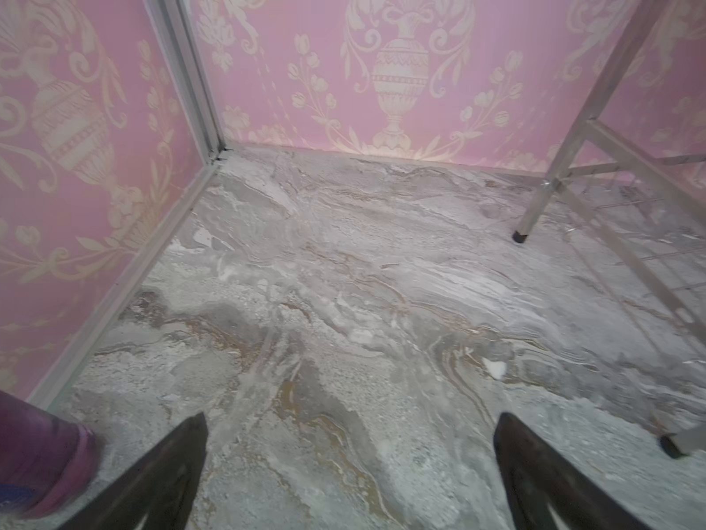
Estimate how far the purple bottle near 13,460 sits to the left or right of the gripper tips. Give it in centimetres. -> Left: 19.1 centimetres
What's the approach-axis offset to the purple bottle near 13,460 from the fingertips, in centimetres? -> ~4.5 centimetres
